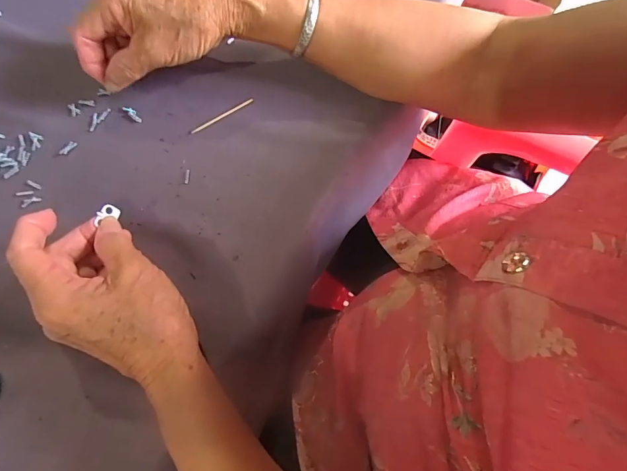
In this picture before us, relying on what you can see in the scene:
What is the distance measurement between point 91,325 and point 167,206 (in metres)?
0.116

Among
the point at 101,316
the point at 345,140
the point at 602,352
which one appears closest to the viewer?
the point at 602,352

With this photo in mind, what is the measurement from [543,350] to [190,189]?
0.265 metres

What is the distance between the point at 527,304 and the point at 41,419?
12.21 inches

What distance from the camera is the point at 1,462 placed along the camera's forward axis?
25.9 centimetres

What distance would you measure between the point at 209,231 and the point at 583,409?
25.1cm

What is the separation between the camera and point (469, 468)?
0.231m

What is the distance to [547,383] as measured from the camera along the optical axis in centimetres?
15.7

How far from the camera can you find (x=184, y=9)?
27.1cm

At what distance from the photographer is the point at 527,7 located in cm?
69.5

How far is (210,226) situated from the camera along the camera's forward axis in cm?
30.4

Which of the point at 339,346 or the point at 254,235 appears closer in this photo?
the point at 254,235

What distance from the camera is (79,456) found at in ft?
0.848

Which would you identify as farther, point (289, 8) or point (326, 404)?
point (326, 404)

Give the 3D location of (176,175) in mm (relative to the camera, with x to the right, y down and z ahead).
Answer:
(-115, -51, 319)

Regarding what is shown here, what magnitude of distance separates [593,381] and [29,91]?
445 mm

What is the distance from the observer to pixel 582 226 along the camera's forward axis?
0.175 m

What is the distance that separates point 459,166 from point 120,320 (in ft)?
1.219

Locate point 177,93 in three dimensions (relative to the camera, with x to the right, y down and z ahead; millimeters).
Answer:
(-121, -126, 336)

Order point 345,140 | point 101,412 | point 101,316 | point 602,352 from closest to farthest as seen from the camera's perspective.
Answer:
point 602,352 → point 101,316 → point 101,412 → point 345,140

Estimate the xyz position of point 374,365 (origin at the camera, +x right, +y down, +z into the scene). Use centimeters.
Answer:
(4.7, 10.1, 30.1)

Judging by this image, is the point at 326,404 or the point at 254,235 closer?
the point at 254,235

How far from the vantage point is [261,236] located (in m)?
0.304
